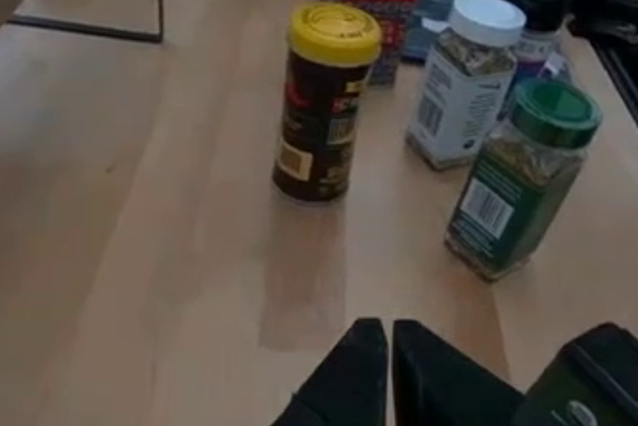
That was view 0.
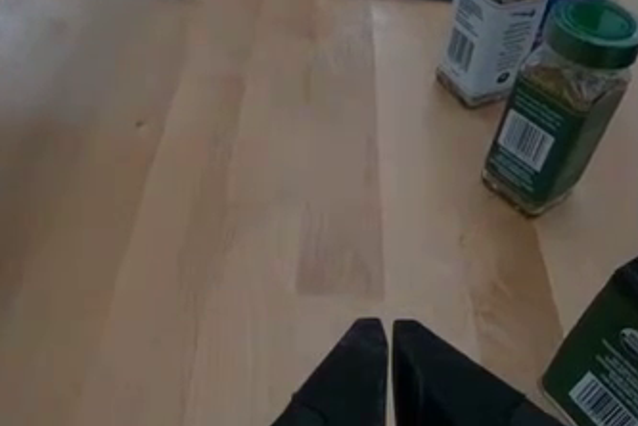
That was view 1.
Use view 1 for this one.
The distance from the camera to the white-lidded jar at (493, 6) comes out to 360 mm.
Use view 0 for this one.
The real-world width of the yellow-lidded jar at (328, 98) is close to 41 mm.
